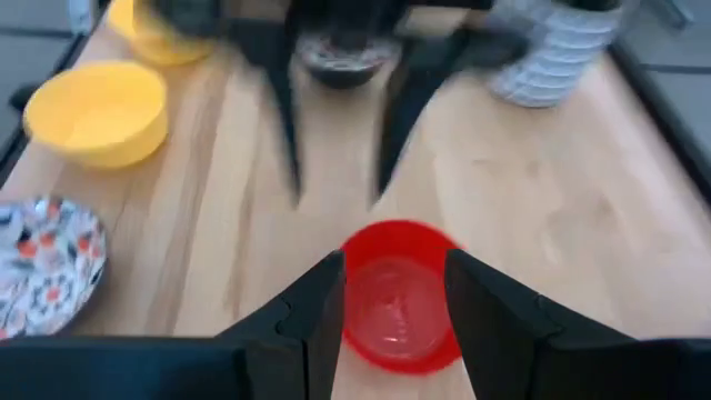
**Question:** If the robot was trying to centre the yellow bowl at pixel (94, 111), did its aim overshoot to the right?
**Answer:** yes

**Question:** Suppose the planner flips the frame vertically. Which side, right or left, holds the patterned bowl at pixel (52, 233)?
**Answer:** left

